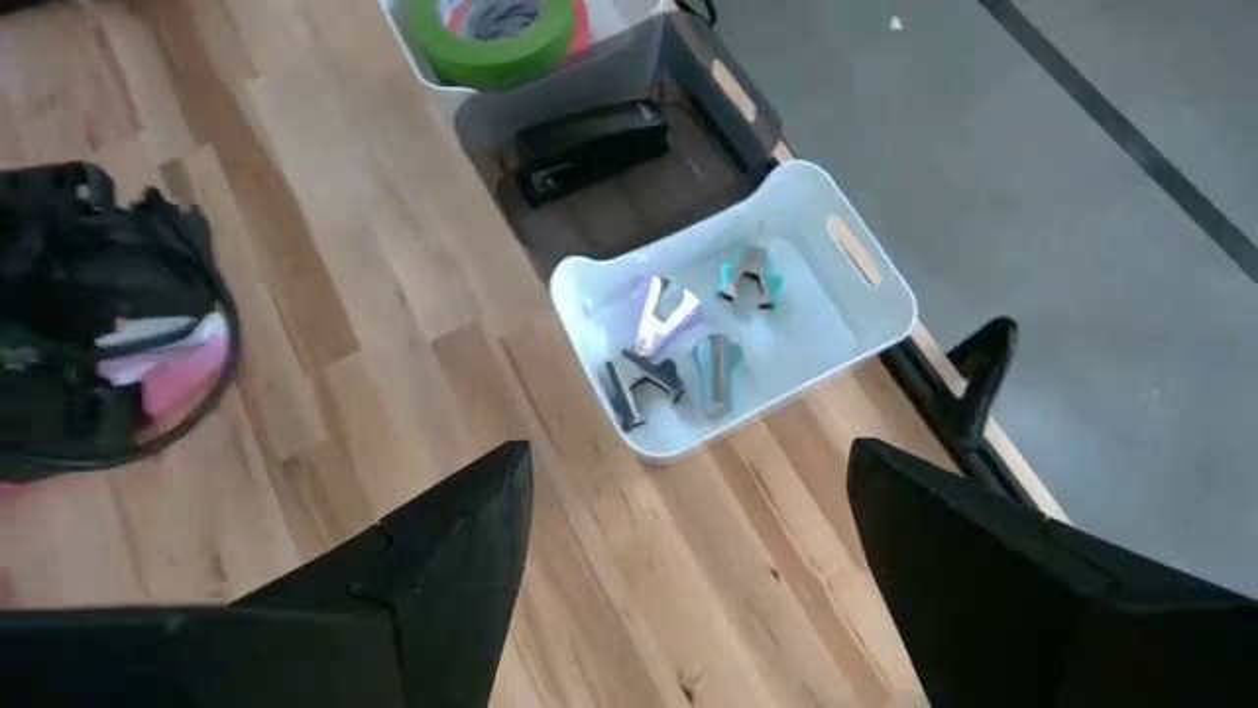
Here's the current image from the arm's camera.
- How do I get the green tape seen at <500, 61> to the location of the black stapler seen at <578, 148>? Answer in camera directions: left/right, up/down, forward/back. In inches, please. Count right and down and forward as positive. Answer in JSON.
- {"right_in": 2.1, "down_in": 2.2, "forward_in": 0.6}
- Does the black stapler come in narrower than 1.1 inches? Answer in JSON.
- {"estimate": false}
